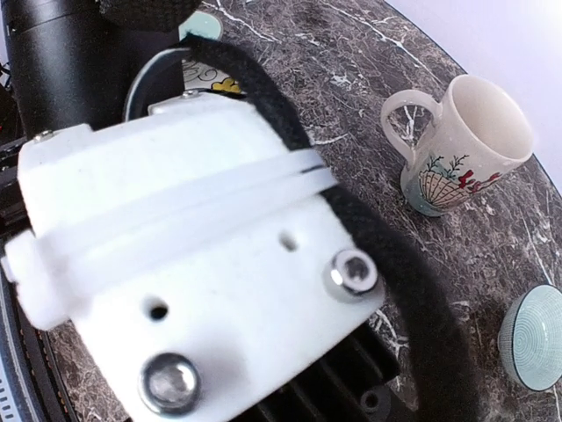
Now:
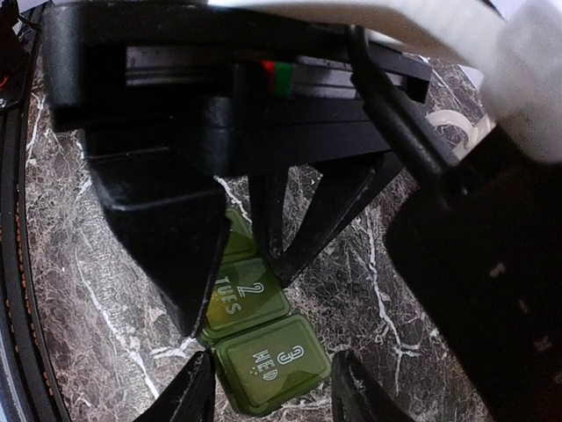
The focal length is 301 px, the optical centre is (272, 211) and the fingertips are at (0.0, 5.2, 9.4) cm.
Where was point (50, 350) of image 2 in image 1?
[61, 370]
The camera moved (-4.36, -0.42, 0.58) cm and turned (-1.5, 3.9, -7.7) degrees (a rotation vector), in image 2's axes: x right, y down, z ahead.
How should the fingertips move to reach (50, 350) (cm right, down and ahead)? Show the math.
In image 1: (61, 370)
Lens distortion: too large to triangulate
Estimated depth ≈ 21.6 cm
Right of the camera ≈ -21.6 cm
Down from the camera ≈ 13.4 cm
Offset = (right, down, depth) − fingertips = (-21.6, 13.4, 21.6) − (0.0, 5.2, 9.4) = (-21.6, 8.2, 12.2) cm
Between the fingers? no
